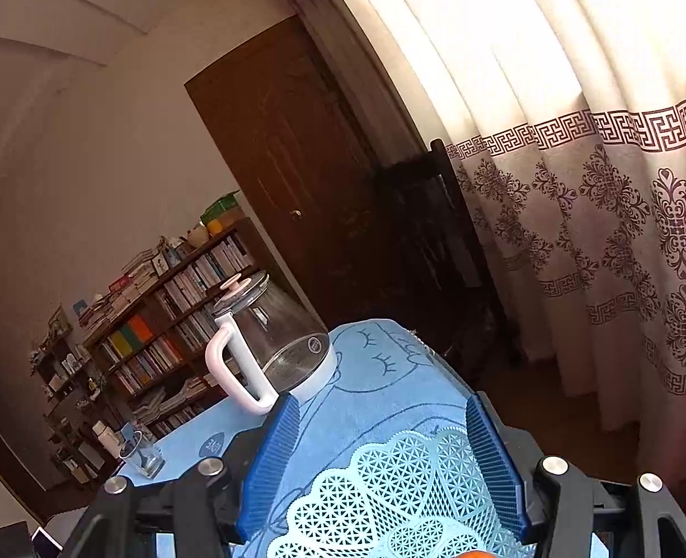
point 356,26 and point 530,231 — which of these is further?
point 356,26

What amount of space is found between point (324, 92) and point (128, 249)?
161.8 cm

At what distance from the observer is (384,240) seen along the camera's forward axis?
205.0 cm

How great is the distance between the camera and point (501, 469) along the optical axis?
7.3cm

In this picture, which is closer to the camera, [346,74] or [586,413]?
[586,413]

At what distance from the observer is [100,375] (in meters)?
2.335

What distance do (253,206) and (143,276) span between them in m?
0.817

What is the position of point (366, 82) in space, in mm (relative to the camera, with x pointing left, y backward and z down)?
(-87, -1417, -921)

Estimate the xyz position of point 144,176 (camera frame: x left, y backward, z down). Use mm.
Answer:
(1314, -1921, -690)

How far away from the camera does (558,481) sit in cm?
5.8

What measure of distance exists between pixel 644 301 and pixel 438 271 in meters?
0.890

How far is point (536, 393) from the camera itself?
0.951 meters

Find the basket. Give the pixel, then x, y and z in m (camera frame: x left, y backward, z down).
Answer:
(328,511), at (0.018, -0.244, 0.195)

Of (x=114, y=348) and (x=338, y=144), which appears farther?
(x=114, y=348)

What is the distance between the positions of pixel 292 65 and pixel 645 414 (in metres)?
2.253

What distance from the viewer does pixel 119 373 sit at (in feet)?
7.091

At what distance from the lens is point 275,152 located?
1.922 m

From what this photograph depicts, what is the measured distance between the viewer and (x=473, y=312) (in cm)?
124.1
